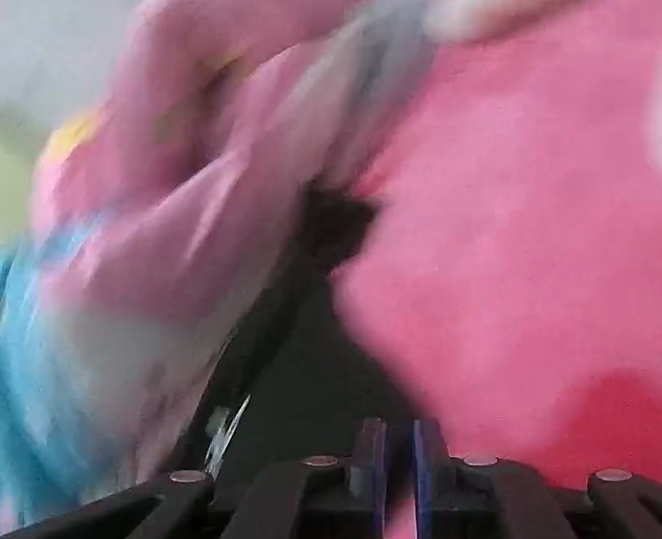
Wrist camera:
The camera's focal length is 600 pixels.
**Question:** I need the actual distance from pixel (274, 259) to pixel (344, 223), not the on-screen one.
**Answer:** 18.6 cm

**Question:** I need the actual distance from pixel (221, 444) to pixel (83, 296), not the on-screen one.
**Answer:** 21.9 cm

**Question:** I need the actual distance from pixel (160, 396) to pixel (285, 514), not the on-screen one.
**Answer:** 66.1 cm

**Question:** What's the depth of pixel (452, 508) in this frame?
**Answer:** 9.2 cm

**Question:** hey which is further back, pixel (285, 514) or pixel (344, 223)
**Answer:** pixel (344, 223)

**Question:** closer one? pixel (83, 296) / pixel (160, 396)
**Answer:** pixel (83, 296)

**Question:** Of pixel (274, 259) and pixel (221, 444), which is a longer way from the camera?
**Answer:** pixel (274, 259)

